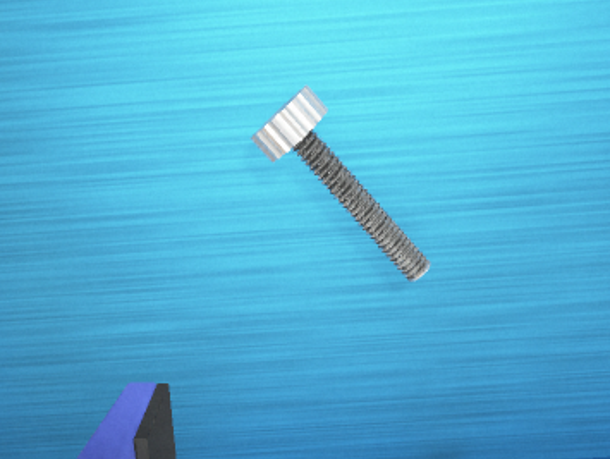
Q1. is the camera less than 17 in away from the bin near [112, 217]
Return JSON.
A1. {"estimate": true}

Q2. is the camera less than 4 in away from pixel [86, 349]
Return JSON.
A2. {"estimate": false}

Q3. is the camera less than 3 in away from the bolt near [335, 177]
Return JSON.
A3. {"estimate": false}

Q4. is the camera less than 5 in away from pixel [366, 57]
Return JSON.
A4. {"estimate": false}

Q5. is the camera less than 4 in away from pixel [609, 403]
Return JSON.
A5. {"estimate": false}

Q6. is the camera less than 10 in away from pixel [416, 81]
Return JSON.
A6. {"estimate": true}

